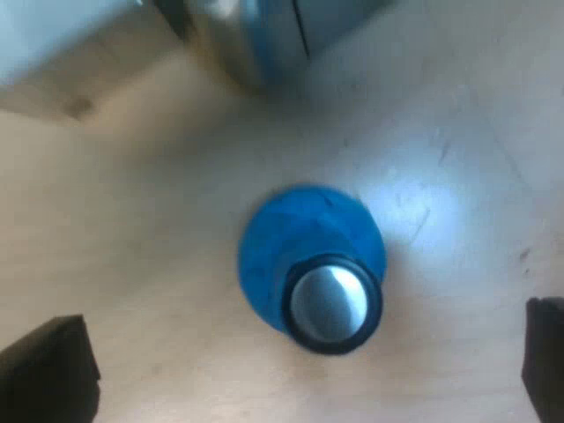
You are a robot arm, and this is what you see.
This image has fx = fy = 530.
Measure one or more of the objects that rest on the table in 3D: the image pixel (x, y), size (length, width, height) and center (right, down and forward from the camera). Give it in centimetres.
1. blue round knob: [312, 263], [4.7, 3.7, 6.9], [0.8, 1.4, 15.0] cm

